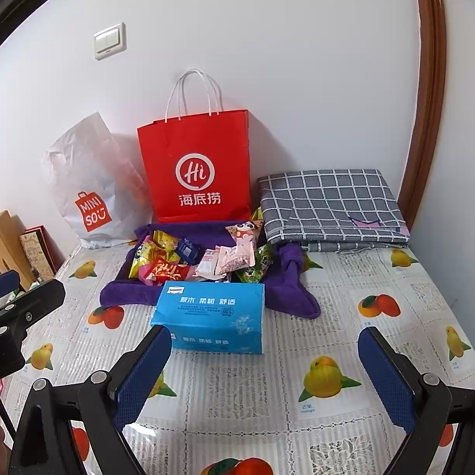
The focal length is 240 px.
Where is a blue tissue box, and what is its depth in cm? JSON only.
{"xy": [205, 316], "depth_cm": 29.7}
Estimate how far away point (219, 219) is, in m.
0.532
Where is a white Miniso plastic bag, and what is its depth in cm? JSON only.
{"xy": [100, 192], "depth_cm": 41.7}
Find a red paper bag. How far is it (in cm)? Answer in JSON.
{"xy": [197, 158], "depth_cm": 43.5}
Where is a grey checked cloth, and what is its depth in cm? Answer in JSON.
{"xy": [330, 210], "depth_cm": 52.4}
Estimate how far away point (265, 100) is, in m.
0.461
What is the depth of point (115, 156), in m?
0.415
